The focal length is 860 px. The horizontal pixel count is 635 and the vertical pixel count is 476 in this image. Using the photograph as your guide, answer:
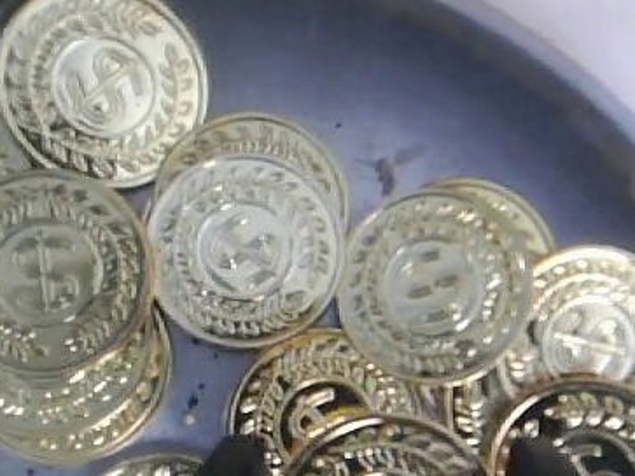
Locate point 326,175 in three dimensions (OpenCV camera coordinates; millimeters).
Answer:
(2, -11, 153)

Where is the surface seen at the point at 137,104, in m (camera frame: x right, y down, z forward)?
(-0.031, -0.023, 0.152)

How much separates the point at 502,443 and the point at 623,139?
0.056 meters

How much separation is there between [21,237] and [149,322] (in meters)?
0.025

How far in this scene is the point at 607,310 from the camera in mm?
144

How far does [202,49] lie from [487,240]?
0.196 feet

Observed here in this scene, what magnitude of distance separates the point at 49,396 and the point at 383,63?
0.080 metres

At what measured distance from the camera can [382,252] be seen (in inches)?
5.89

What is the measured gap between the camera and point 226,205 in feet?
0.494

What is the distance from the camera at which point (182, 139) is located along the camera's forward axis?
6.05 inches

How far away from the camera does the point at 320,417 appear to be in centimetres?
14.7

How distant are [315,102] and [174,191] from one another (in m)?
0.030

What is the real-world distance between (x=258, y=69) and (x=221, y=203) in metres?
0.025

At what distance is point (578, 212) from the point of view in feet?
0.486

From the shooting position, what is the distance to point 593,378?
14.1 centimetres

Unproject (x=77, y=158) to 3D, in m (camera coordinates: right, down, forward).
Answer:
(-0.041, -0.013, 0.151)

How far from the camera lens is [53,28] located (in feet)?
0.489

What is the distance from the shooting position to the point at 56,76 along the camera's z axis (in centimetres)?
14.9
